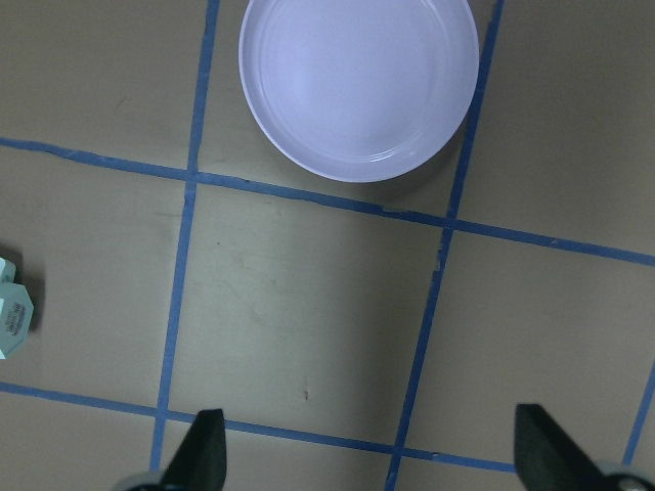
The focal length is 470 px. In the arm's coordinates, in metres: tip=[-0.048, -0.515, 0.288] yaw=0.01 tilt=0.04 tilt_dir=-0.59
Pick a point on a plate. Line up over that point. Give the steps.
Plate: at (360, 86)
Where the gripper would land: (336, 266)
Error right in the image ≈ 0.025 m
Error up in the image ≈ 0.163 m
Image right, in the arm's axes = (cos(yaw), sin(yaw)) = (cos(0.01), sin(0.01)) = (1.000, 0.010)
Image up, in the arm's axes = (-sin(yaw), cos(yaw)) = (-0.010, 1.000)
Move = error right × image right + error up × image up = 0.025 × (1.000, 0.010) + 0.163 × (-0.010, 1.000) = (0.023, 0.163) m
New position = tip + move = (-0.048, -0.515) + (0.023, 0.163) = (-0.025, -0.352) m
Distance to move = √(0.023² + 0.163²) = 0.165 m
Lined up before the move (within 0.02 m)? 0.165 ≥ 0.02, so no
